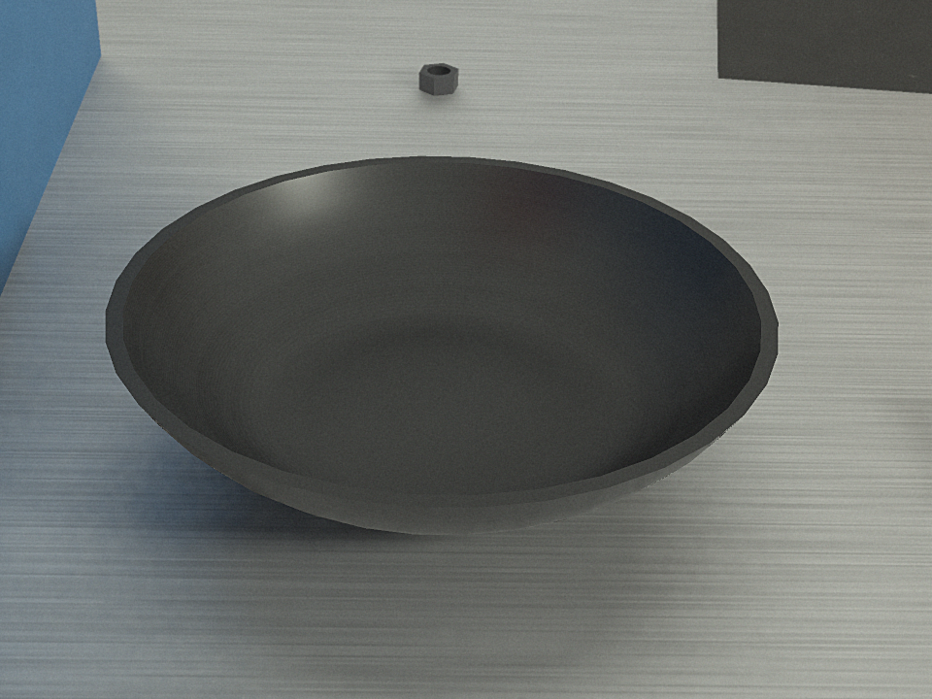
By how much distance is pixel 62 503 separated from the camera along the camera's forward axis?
0.901 ft

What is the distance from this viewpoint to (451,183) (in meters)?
0.331

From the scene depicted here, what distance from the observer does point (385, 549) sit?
0.874ft

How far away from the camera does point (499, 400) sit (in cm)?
29.7

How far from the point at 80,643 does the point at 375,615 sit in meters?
0.046

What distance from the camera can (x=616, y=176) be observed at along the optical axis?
387mm

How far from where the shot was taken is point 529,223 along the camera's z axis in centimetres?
32.9

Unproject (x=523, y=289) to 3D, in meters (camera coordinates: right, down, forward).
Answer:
(0.012, -0.012, 0.324)

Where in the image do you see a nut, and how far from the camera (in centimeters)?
(438,79), 42.2 centimeters

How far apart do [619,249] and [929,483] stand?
76 mm

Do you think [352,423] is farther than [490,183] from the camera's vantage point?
No

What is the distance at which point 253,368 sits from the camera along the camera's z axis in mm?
301

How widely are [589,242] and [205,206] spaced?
3.04 inches

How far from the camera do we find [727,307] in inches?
11.59

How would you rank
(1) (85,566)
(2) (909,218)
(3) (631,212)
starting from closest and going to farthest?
1. (1) (85,566)
2. (3) (631,212)
3. (2) (909,218)

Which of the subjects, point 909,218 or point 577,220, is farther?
point 909,218

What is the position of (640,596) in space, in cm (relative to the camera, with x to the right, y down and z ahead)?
(2.8, 4.0, 25.8)

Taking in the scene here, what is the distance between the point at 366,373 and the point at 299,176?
0.047 meters
